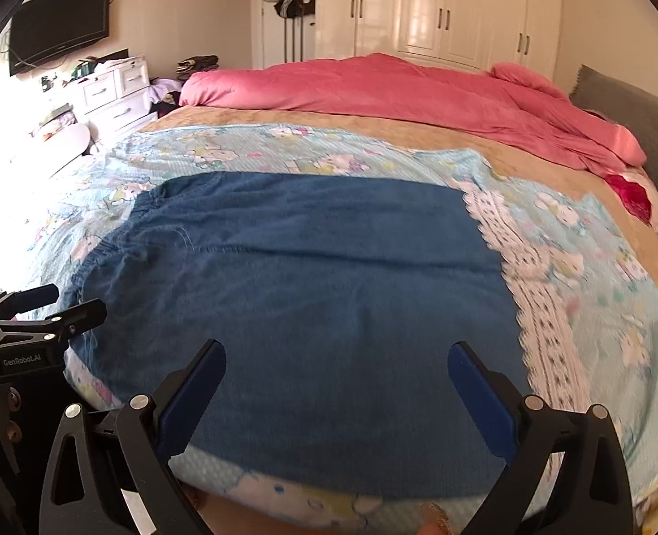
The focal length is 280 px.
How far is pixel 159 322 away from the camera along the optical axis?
197 millimetres

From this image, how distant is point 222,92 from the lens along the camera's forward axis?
2.361ft

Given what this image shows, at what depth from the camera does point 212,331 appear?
0.647 ft

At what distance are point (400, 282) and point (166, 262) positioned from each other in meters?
0.225

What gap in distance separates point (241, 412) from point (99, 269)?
21.5cm

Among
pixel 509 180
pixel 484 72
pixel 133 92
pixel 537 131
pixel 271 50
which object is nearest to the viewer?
pixel 509 180

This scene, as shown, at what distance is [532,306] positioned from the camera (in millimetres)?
203

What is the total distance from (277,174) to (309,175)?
0.046 metres

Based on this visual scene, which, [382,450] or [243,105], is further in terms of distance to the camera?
[243,105]

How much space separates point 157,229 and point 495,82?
1.205 meters

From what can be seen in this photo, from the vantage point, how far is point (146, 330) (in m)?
0.189

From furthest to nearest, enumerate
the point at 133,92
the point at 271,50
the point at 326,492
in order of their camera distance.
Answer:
the point at 271,50 → the point at 133,92 → the point at 326,492

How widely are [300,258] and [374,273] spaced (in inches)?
2.69

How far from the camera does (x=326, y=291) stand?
22.7 cm

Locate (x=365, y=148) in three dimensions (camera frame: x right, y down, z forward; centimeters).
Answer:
(6.6, -21.4, 46.1)

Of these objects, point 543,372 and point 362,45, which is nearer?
point 543,372

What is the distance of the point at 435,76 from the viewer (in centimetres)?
85.3

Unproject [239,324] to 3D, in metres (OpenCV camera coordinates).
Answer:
(-0.069, 0.044, 0.203)

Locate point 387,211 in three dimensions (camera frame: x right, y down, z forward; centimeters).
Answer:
(6.9, -6.7, 31.9)

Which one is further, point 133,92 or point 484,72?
point 133,92

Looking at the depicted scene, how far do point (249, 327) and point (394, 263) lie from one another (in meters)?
0.140

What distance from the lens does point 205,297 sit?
217 mm

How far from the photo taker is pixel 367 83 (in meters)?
0.652
